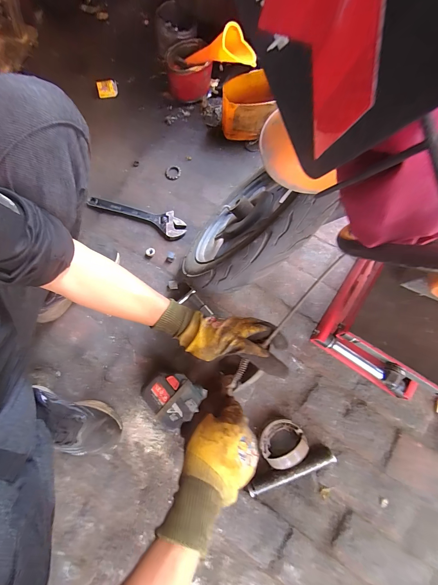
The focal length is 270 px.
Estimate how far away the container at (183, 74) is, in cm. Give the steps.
Opposite edges: (189, 39), (189, 103)
Real span ~ 18.5 cm
Span in the image = 103 - 39 = 64 px
Depth = focal length * real span / span in the image = 270 * 18.5 / 64 = 78.0 cm
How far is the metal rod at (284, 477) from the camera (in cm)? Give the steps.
Opposite edges: (245, 488), (331, 451)
Real span ~ 19.7 cm
Span in the image = sqrt((331 - 245)**2 + (488 - 451)**2) = 94 px
Depth = focal length * real span / span in the image = 270 * 19.7 / 94 = 56.6 cm
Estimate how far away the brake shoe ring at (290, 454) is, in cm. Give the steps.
Opposite edges: (284, 418), (284, 470)
Real span ~ 11.2 cm
Span in the image = 470 - 418 = 52 px
Depth = focal length * real span / span in the image = 270 * 11.2 / 52 = 58.2 cm
